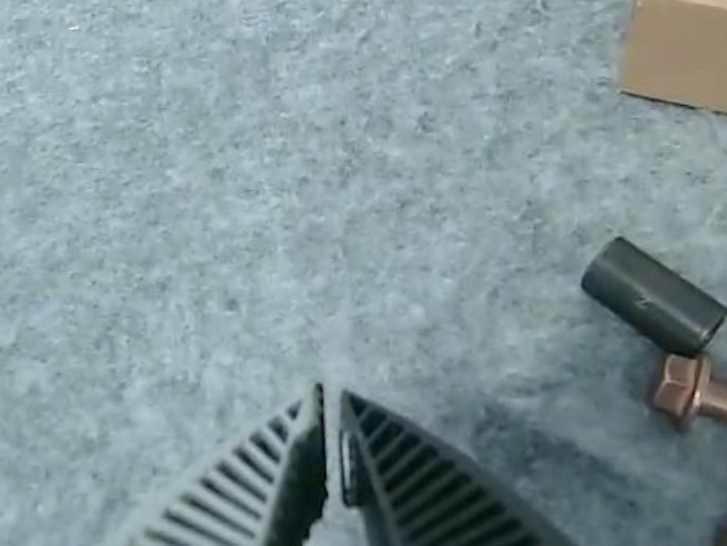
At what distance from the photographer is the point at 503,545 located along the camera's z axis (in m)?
0.090

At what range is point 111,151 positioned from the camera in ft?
0.731

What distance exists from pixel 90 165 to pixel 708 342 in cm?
17.7

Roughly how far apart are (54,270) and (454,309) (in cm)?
11.0

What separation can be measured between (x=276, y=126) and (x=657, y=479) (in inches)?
5.60

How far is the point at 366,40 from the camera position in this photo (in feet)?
0.776

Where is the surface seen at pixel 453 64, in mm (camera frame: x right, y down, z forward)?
(28, -64, 229)

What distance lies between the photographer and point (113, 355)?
197 millimetres

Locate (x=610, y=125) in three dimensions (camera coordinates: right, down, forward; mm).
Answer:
(72, -43, 215)

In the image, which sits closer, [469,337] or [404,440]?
[404,440]

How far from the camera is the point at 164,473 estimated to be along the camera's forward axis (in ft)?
0.596

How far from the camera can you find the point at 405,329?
0.193 meters

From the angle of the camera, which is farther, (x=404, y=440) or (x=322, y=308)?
(x=322, y=308)

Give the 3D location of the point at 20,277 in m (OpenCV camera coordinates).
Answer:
(-0.094, 0.001, 0.208)

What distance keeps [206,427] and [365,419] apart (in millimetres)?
76

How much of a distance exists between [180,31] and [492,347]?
14.3 centimetres

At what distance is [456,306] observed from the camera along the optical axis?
0.193 metres

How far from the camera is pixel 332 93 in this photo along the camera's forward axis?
22.7 cm

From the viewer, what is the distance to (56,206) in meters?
0.216

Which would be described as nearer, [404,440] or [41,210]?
[404,440]
